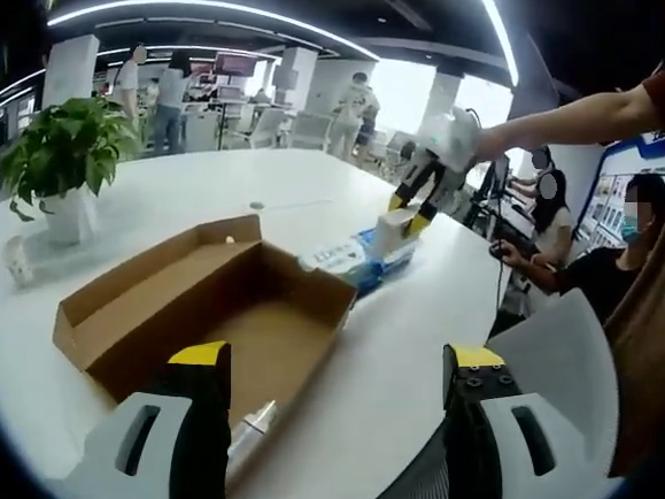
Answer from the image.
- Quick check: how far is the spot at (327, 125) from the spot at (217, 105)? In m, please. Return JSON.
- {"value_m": 1.82}
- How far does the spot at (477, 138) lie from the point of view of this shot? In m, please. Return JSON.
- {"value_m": 0.23}
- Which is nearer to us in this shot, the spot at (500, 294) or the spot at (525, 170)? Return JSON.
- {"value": "spot at (500, 294)"}
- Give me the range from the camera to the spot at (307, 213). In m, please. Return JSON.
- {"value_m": 0.63}
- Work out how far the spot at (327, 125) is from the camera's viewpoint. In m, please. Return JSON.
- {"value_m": 2.73}
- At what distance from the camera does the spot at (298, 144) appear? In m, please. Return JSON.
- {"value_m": 2.66}
